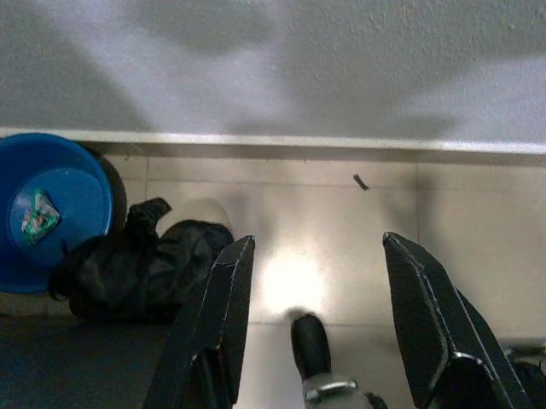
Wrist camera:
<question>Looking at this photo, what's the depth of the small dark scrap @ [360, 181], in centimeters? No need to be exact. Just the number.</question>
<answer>74</answer>
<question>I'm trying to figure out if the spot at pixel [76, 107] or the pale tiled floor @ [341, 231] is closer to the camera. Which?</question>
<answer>spot at pixel [76, 107]</answer>
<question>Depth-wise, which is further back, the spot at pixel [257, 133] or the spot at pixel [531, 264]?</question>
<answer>spot at pixel [531, 264]</answer>
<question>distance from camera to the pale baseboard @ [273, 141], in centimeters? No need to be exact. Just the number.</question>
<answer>63</answer>
